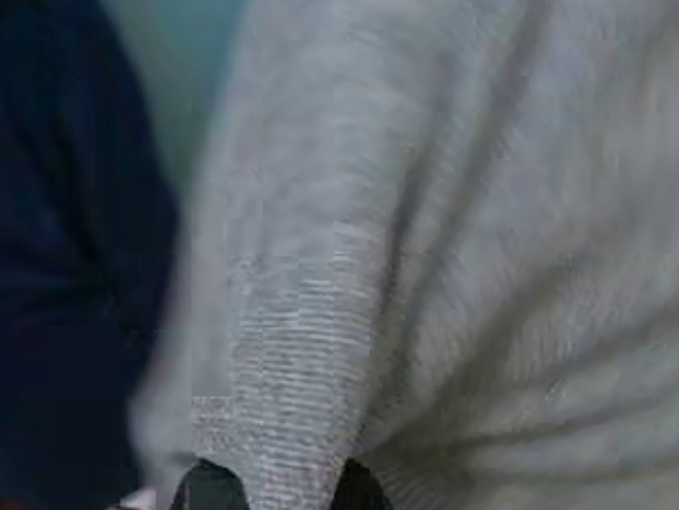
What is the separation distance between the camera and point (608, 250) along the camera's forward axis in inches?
4.40

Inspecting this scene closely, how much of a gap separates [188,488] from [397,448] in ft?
0.102

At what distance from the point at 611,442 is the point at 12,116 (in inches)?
15.83

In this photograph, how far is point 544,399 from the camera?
0.110m

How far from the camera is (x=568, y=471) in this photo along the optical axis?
11.2 cm

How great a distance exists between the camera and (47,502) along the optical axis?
503 millimetres

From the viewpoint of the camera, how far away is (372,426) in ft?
0.330

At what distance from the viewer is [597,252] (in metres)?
0.111

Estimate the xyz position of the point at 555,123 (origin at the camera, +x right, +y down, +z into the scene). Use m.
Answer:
(0.024, -0.014, 0.109)

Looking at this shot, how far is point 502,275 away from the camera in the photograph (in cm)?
10.3

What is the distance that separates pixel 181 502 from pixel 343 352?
0.021 metres

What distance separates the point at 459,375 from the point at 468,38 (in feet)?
0.122

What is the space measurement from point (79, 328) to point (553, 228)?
41.8cm

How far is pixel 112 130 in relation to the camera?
0.489m

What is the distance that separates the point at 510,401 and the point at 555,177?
26mm

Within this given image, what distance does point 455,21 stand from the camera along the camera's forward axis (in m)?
0.107

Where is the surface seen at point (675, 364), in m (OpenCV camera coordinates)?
(0.041, 0.014, 0.119)

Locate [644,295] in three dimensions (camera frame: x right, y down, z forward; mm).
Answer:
(36, 5, 116)
